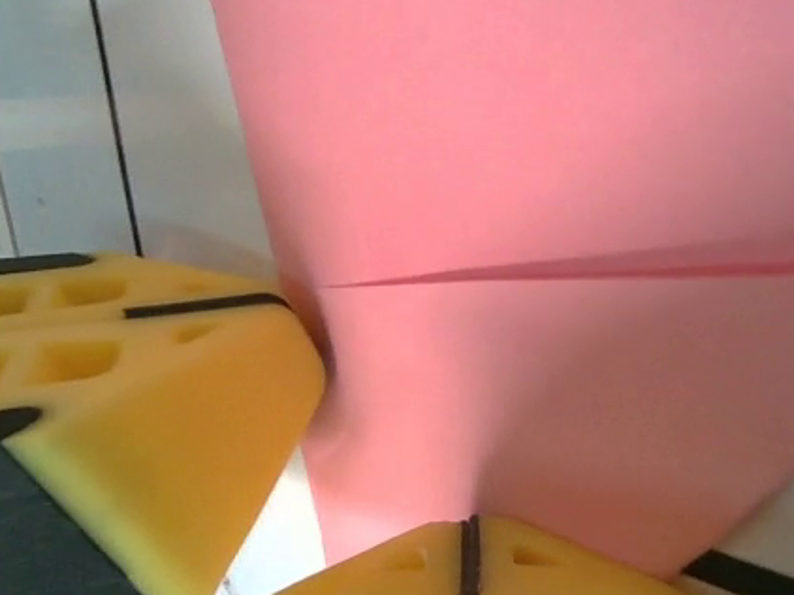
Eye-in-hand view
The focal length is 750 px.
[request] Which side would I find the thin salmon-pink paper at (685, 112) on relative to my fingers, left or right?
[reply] Right
